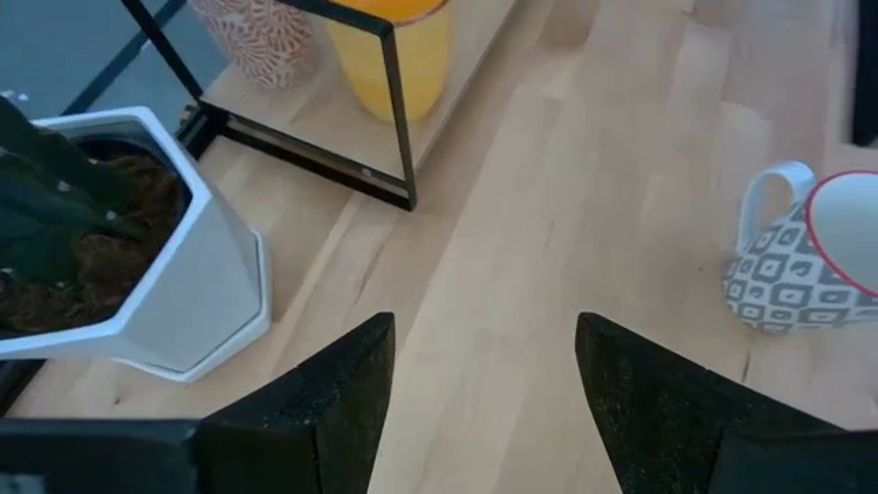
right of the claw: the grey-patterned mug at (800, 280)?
Yep.
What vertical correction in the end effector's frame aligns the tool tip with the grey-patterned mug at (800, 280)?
Down 5.2 cm.
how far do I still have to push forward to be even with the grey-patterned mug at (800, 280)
Roughly 14.8 cm.
